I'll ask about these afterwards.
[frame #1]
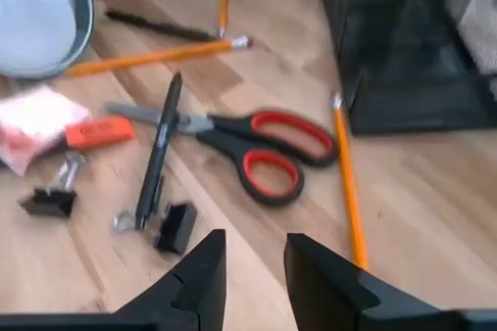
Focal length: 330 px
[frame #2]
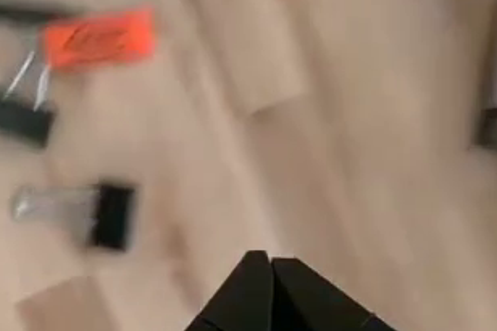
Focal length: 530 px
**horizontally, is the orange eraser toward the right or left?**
left

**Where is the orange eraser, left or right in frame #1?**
left

